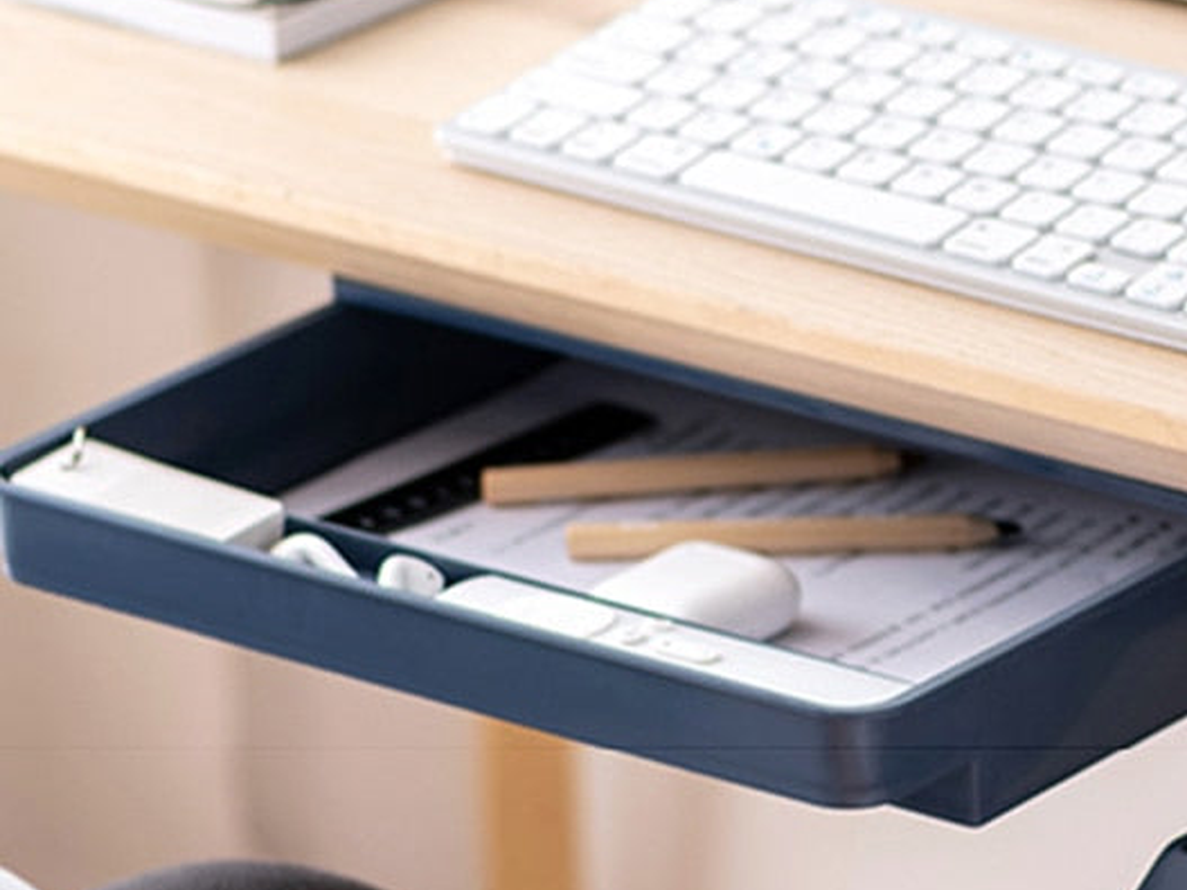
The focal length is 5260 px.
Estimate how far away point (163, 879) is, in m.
1.444
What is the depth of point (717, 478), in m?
1.455
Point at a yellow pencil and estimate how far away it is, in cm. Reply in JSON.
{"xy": [793, 535], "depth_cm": 142.0}
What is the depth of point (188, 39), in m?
1.496
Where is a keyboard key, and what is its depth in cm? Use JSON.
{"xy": [823, 199], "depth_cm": 137.5}
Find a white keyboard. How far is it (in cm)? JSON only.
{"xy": [980, 158], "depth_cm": 139.6}
